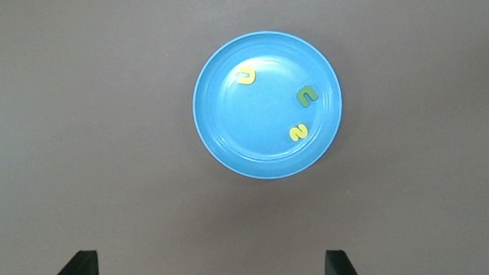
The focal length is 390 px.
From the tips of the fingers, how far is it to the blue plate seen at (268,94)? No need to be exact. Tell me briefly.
Something like 38 cm.
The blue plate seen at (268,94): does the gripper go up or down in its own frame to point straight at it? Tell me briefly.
The gripper should go up.
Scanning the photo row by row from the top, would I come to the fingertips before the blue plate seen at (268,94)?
No.
